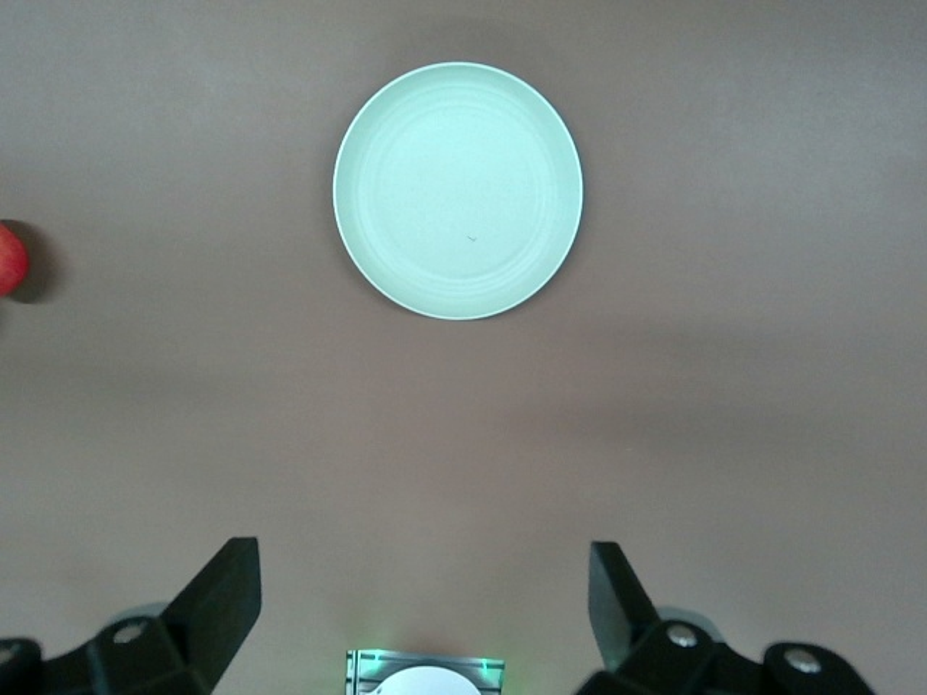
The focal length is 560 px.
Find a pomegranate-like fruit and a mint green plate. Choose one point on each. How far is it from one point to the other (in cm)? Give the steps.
Pomegranate-like fruit: at (9, 261), depth ≈ 50.7 cm
Mint green plate: at (459, 190), depth ≈ 52.4 cm
Gap in the image plane ≈ 41.6 cm
Depth gap = 52.4 - 50.7 = 1.7 cm
Total distance = √(gap in the image plane² + depth gap²) = √(41.6² + 1.7²) = 41.6 cm
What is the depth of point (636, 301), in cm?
55.7
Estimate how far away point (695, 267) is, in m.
0.55
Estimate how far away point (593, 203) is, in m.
0.53
